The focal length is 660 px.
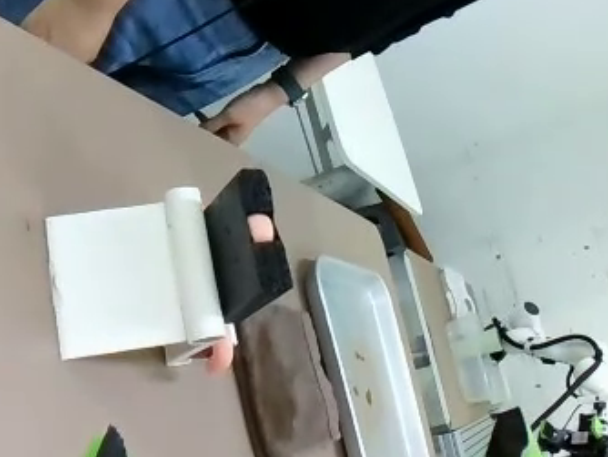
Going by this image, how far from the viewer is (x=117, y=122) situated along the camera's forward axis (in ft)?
1.87

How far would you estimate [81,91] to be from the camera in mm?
530

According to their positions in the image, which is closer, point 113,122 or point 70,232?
point 70,232

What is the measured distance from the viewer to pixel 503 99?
11.461ft

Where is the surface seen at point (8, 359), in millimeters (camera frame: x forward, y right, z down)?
(370, -179, 80)

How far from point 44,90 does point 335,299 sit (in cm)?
53.9

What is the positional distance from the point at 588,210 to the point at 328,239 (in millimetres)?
3004

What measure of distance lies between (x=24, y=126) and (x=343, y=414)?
499 millimetres

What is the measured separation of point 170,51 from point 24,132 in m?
0.31

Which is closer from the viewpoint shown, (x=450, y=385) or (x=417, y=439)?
(x=417, y=439)

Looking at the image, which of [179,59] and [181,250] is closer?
[181,250]

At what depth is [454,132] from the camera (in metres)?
3.77

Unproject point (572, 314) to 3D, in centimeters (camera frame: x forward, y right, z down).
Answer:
(346.5, 149.8, 47.2)

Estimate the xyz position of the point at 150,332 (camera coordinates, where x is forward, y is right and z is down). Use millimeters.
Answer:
(428, -102, 69)

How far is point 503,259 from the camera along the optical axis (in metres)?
3.70

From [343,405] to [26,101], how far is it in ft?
1.65

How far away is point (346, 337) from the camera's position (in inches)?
35.60

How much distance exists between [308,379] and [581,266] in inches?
124.63

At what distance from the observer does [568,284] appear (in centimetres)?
350.5

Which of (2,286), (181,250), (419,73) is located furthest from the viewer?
(419,73)

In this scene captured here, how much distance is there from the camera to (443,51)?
10.004ft

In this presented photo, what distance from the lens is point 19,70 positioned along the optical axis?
464mm

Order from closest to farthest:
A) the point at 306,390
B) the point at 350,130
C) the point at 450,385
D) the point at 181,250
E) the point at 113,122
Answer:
the point at 181,250
the point at 113,122
the point at 306,390
the point at 350,130
the point at 450,385
